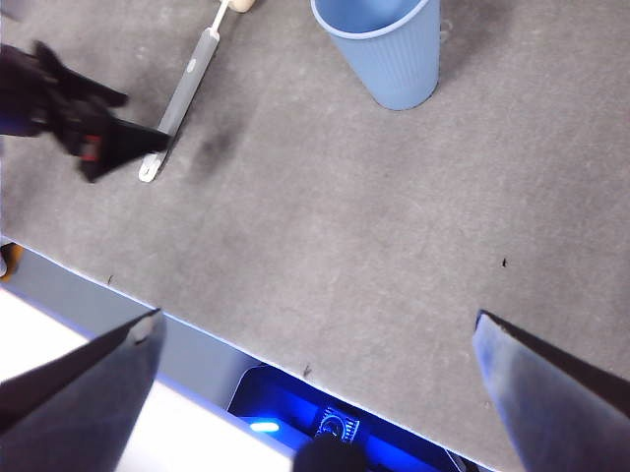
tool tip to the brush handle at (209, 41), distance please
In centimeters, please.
about 40.3 cm

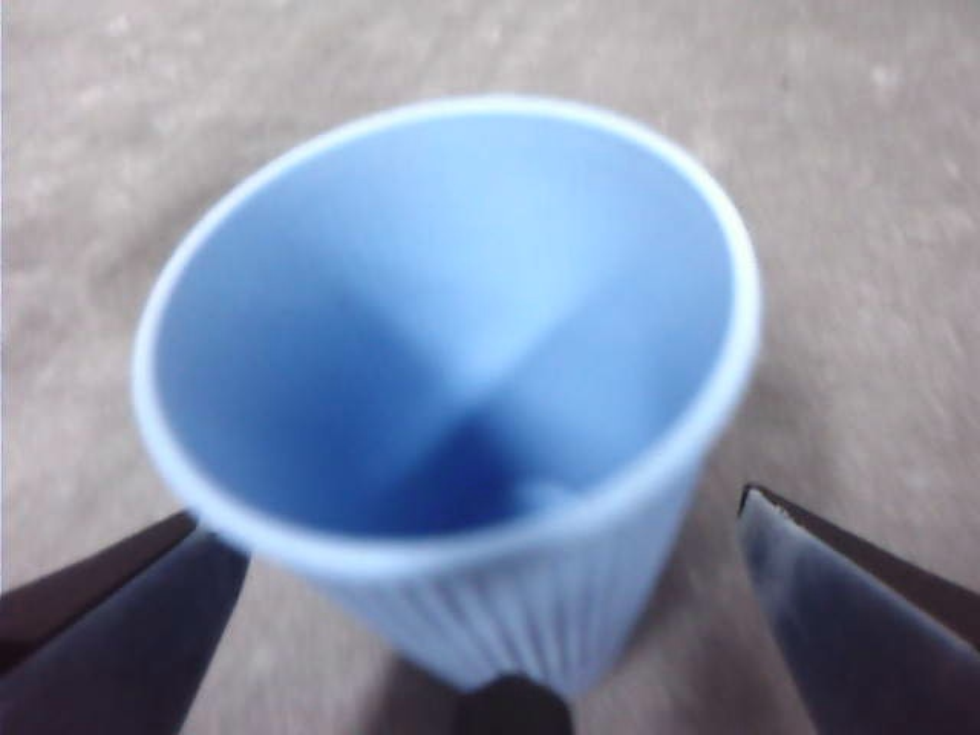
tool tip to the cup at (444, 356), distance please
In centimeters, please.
about 3.1 cm

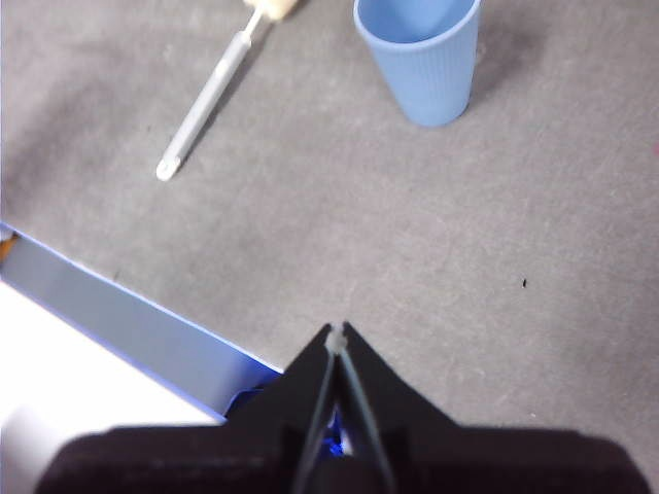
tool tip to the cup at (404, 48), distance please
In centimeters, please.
about 21.5 cm

